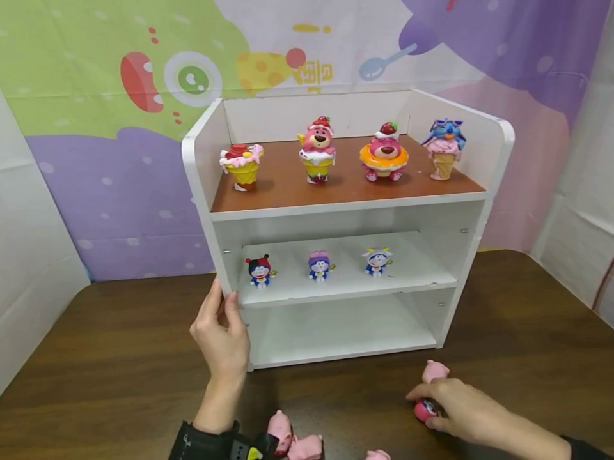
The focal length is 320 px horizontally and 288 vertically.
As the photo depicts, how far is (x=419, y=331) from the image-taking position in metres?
0.542

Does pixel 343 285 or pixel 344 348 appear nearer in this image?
pixel 343 285

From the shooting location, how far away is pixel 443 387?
1.246 ft

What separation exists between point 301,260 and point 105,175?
375 millimetres

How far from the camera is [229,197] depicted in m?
0.363

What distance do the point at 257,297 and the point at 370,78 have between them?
0.410 m

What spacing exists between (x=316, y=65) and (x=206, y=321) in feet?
1.410

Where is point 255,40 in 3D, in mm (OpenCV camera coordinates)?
(-73, -297, 455)

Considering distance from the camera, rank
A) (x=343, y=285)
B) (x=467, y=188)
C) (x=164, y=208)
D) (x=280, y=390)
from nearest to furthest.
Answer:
(x=467, y=188)
(x=343, y=285)
(x=280, y=390)
(x=164, y=208)

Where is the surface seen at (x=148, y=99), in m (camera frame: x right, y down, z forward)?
(-0.237, -0.217, 0.489)

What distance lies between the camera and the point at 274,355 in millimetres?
510

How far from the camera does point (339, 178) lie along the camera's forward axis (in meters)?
0.395

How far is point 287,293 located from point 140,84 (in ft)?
1.297

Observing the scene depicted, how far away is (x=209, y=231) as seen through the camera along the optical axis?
0.339 meters

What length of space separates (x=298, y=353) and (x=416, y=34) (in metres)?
0.569

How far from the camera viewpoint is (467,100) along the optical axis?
0.547 meters

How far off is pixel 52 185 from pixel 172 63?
32.0 centimetres

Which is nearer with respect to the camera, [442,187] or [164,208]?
[442,187]

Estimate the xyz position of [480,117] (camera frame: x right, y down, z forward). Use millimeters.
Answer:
(189, -137, 347)

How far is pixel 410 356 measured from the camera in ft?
1.668

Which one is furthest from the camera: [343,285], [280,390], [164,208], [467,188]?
[164,208]

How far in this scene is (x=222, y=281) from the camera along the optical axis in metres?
0.389

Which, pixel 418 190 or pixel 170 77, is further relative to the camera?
pixel 170 77
